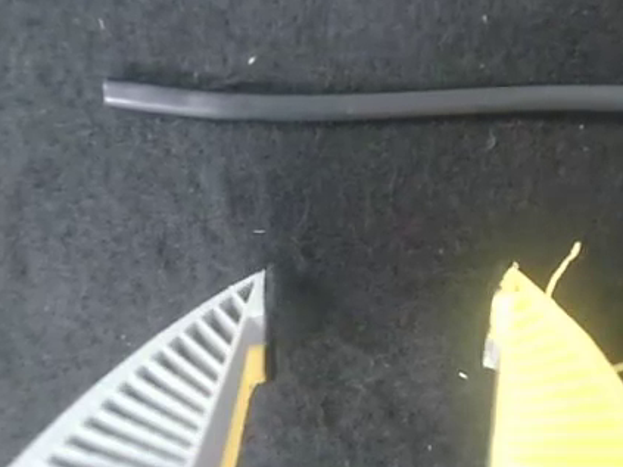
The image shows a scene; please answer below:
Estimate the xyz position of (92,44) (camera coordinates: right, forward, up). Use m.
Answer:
(-0.039, 0.120, 0.034)

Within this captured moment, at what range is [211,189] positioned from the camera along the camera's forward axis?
0.125 m

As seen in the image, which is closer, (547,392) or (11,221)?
(547,392)

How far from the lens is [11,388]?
0.444ft

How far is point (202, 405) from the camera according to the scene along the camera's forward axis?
0.090 m

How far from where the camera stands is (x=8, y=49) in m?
0.120

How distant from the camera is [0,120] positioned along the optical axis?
123 millimetres

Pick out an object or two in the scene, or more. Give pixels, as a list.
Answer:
- black cable (473,103)

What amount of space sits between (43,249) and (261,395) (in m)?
0.050

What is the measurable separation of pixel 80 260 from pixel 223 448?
0.054 meters

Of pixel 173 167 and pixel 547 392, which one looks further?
pixel 173 167

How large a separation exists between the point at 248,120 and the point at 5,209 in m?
0.048

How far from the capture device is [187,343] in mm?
101

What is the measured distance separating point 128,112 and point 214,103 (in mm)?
16

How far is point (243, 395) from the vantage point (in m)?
0.102

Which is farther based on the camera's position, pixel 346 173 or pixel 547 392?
pixel 346 173

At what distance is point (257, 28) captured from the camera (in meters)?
0.118

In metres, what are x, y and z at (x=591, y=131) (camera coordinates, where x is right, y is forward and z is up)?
(0.052, 0.121, 0.019)
